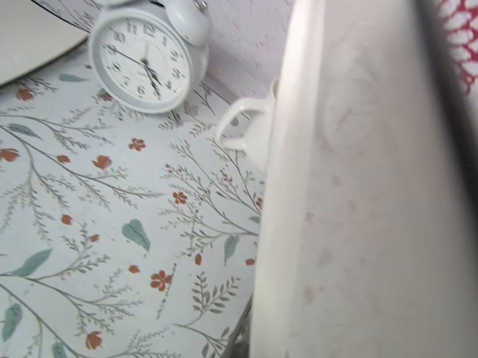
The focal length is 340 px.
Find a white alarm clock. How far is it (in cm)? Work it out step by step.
Position in the image: (153, 26)
Edges: (93, 30), (210, 32)
Size in the image = sqrt((210 - 93)**2 + (32 - 30)**2) = 117 px
Real size ~ 11.2 cm
Depth = focal length * real size / size in the image = 340 * 11.2 / 117 = 32.5 cm
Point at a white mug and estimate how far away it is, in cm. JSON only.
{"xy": [254, 142], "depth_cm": 38.4}
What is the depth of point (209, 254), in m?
0.32
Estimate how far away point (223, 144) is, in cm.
40.6
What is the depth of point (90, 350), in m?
0.24
